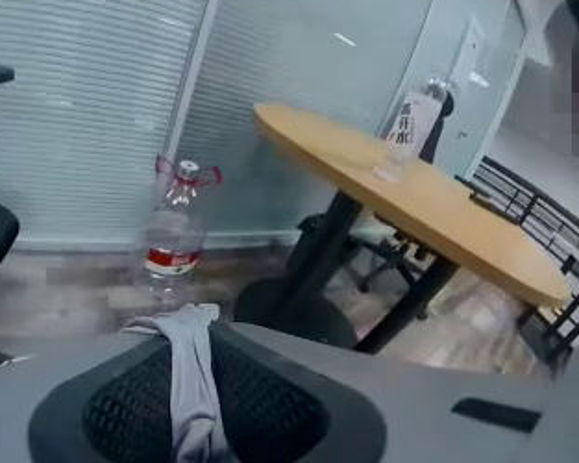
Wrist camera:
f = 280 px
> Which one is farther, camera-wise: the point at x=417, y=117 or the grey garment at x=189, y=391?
point at x=417, y=117
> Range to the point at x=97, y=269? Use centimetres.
90.1
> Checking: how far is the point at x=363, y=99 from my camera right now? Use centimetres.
129.2
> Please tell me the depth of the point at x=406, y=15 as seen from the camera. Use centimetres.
112.1
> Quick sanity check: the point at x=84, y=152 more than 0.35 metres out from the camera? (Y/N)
Y
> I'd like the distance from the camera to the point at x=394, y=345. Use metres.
1.414
